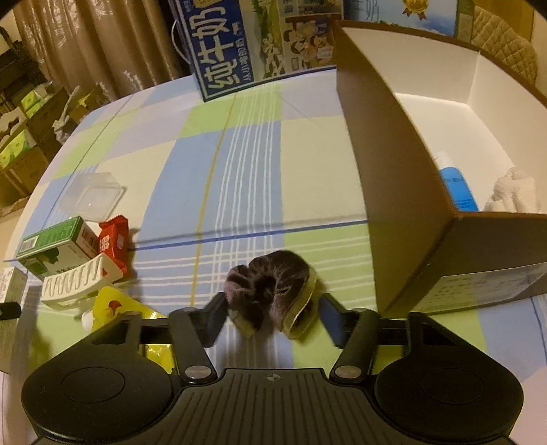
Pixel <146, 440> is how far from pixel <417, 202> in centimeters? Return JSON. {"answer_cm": 11.8}
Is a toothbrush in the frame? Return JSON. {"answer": false}
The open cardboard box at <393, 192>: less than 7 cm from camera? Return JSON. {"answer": false}
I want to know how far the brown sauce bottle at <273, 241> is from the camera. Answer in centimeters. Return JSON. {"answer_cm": null}
